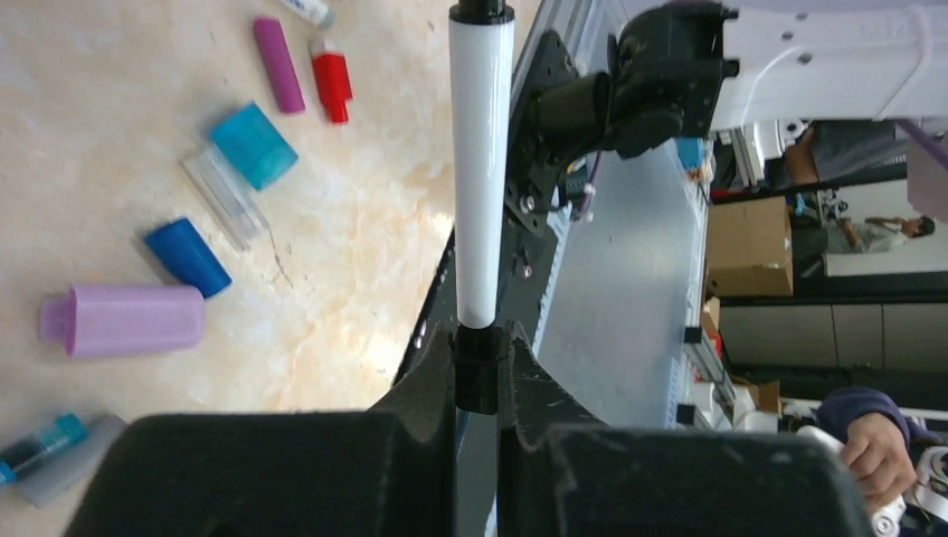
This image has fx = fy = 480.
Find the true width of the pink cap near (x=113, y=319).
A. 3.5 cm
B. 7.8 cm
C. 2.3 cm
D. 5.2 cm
C
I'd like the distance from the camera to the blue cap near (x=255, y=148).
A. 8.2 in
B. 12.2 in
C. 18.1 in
A
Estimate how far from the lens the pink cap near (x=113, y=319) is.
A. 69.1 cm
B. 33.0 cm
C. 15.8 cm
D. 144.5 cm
C
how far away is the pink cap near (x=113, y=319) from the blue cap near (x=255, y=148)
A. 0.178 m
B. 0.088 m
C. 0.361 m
B
